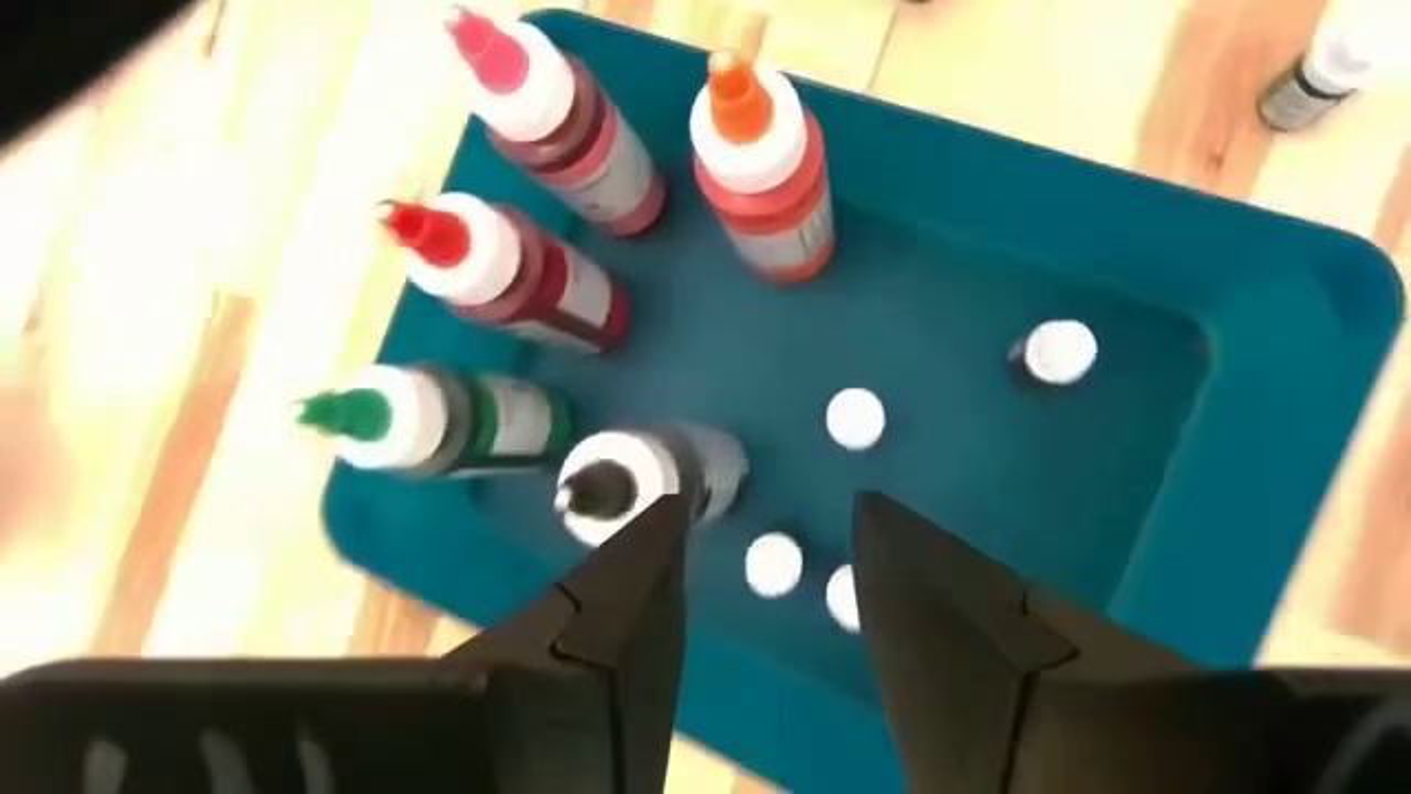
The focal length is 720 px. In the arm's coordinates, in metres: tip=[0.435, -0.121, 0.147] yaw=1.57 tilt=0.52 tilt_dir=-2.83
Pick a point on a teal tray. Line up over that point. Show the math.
Teal tray: at (1134, 484)
Going straight down, the gripper lands at: (814, 516)
Gap right in the image ≈ 0.106 m
Gap up in the image ≈ 0.010 m
Image right, in the arm's axes = (cos(yaw), sin(yaw)) = (cos(1.57), sin(1.57)) = (0.001, 1.000)
Image up, in the arm's axes = (-sin(yaw), cos(yaw)) = (-1.000, 0.001)
Move = gap right · image right + gap up · image up = 0.106 · (0.001, 1.000) + 0.010 · (-1.000, 0.001) = (-0.010, 0.106) m
Goal = tip + move = (0.435, -0.121) + (-0.010, 0.106) = (0.425, -0.015) m
Distance to move = √((-0.010)² + 0.106²) = 0.106 m
Lined up before the move (within 0.02 m)? 0.106 ≥ 0.02, so no
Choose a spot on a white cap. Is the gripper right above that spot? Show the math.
White cap: at (777, 554)
Going straight down, the gripper lands at: (814, 516)
Gap right in the image ≈ -0.010 m
Gap up in the image ≈ -0.011 m
Image right, in the arm's axes = (cos(yaw), sin(yaw)) = (cos(1.57), sin(1.57)) = (0.001, 1.000)
Image up, in the arm's axes = (-sin(yaw), cos(yaw)) = (-1.000, 0.001)
Move = gap right · image right + gap up · image up = -0.010 · (0.001, 1.000) + (-0.011) · (-1.000, 0.001) = (0.011, -0.010) m
Goal = tip + move = (0.435, -0.121) + (0.011, -0.010) = (0.446, -0.131) m
Distance to move = √(0.011² + (-0.010)²) = 0.015 m
Lined up (within 0.02 m)? 0.015 < 0.02, so yes
